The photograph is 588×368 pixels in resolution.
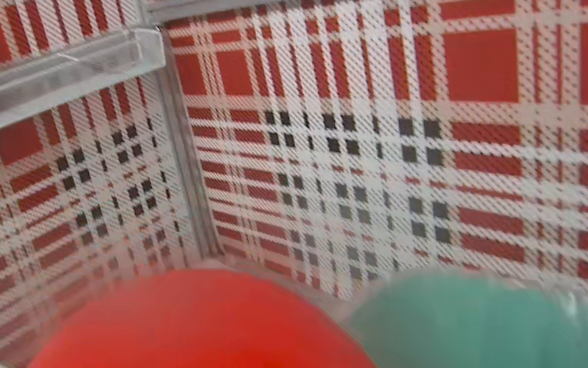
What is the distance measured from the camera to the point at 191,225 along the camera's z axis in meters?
0.98

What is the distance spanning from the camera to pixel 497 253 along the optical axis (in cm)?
63.4

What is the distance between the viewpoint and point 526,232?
599 millimetres

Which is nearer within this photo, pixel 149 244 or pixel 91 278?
pixel 91 278

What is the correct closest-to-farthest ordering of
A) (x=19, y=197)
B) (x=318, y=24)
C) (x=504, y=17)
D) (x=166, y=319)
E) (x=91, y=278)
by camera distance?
1. (x=166, y=319)
2. (x=504, y=17)
3. (x=318, y=24)
4. (x=19, y=197)
5. (x=91, y=278)

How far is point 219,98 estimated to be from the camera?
32.24 inches

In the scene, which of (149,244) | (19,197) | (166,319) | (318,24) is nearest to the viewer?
(166,319)

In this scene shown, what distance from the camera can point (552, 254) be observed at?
0.59 m

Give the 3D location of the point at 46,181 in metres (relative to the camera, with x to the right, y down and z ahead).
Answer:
(-0.411, -0.003, 0.738)

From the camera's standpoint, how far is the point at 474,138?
586mm

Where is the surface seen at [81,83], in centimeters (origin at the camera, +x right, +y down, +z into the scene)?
(-32.9, -14.6, 69.9)

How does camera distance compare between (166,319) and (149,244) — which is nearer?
(166,319)

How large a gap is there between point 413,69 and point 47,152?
1.823ft

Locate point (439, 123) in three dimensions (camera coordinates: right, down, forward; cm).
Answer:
(15.6, -6.4, 60.3)

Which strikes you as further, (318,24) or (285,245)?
(285,245)

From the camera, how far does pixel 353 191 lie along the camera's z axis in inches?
28.66

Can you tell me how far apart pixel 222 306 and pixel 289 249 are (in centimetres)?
80.3

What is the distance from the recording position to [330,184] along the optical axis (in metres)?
0.75

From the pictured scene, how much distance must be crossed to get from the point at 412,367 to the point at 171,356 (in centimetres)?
34.9

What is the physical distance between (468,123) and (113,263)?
62.0cm

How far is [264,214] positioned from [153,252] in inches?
9.43

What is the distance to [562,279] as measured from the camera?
1.966ft

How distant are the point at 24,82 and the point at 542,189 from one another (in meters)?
0.64
